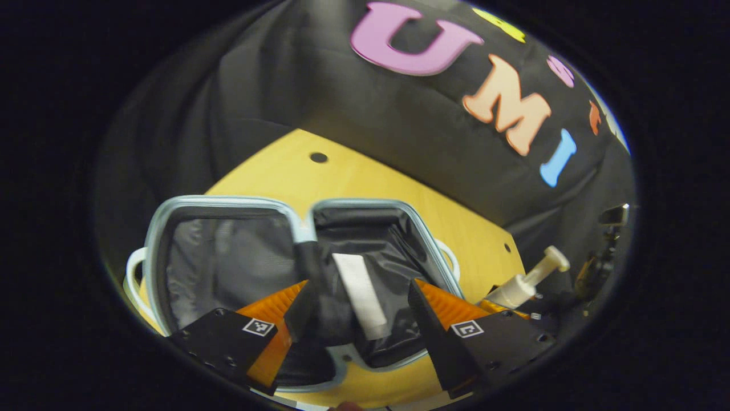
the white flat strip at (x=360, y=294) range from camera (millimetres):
244
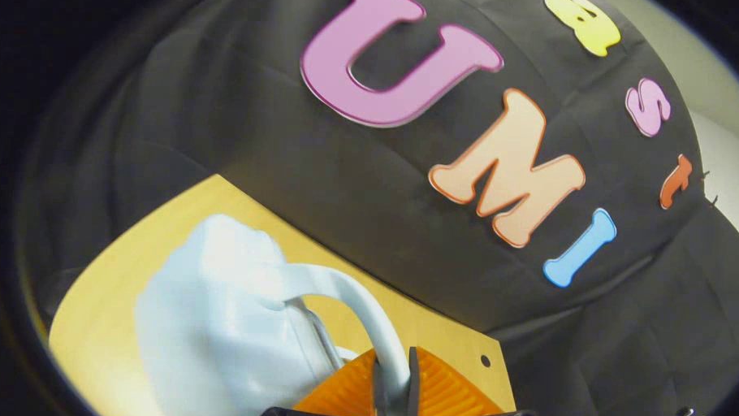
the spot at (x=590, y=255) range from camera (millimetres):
549
